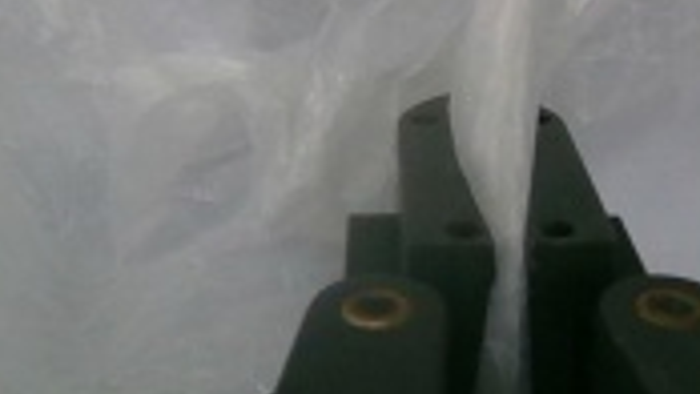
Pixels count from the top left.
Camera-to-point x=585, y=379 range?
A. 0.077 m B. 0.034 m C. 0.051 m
A
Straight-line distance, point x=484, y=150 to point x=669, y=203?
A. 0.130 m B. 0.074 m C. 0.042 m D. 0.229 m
B
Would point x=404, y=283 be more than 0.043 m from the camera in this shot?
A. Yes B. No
A
